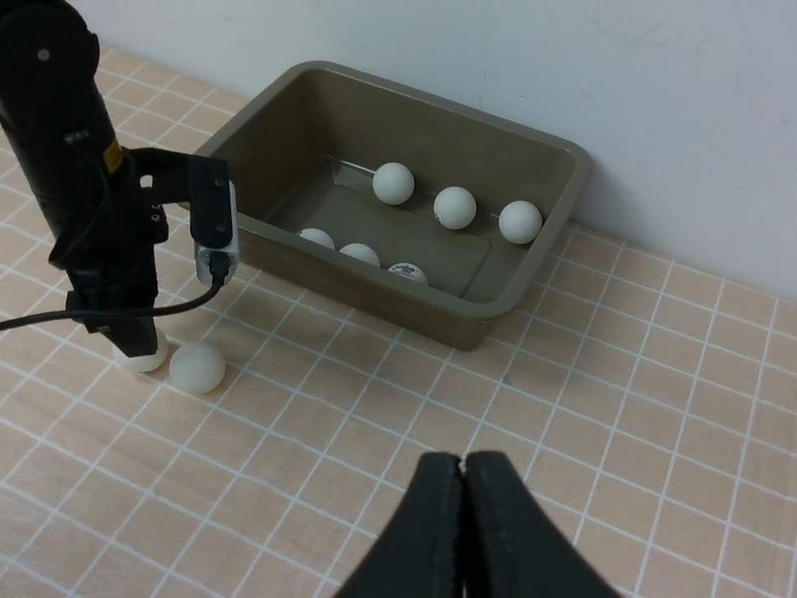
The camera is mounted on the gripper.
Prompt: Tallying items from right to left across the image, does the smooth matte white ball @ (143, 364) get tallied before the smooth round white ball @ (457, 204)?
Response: no

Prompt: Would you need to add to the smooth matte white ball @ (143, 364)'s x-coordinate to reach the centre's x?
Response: yes

